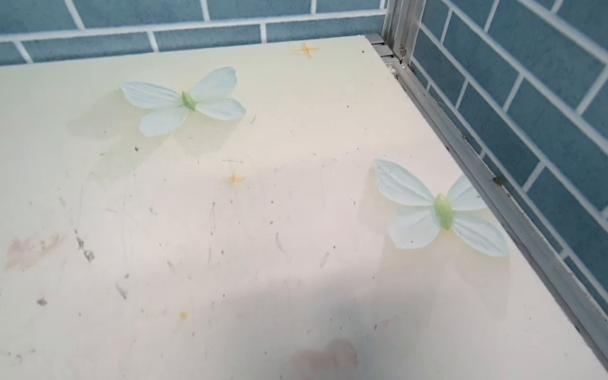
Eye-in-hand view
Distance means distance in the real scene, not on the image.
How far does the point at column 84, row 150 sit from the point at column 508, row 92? The distance is about 38.5 cm.
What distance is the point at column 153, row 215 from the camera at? 23.9 cm.
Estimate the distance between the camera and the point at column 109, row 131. 29.7 cm, roughly.
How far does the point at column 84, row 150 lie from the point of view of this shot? It's about 28.1 cm away.
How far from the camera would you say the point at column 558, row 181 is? About 27.2 cm from the camera.
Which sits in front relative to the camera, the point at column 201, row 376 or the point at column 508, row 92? Should be the point at column 201, row 376.
